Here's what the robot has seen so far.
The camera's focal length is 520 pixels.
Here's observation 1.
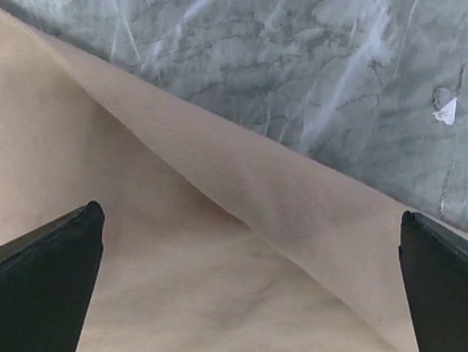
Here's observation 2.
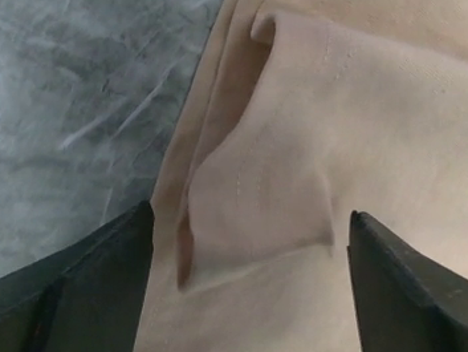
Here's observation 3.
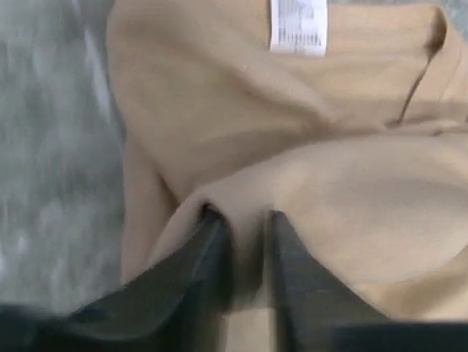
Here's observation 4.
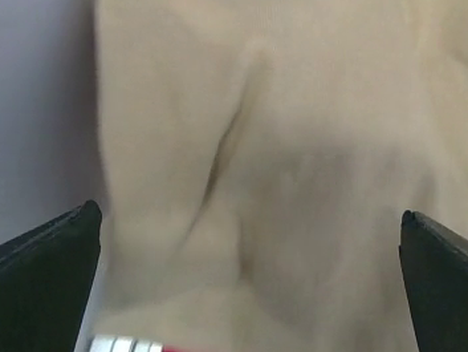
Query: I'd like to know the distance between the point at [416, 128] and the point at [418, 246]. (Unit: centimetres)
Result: 9.5 cm
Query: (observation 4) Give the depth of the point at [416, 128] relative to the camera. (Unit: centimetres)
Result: 21.1 cm
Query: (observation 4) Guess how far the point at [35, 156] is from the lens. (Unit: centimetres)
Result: 19.1 cm
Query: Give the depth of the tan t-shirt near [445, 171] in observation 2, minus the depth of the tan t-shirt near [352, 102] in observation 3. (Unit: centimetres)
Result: -8.6 cm
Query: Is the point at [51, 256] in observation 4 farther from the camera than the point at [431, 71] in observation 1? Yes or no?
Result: No
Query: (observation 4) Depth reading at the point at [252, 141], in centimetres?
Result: 22.5 cm
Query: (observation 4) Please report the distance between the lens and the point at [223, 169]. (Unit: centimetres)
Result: 23.3 cm
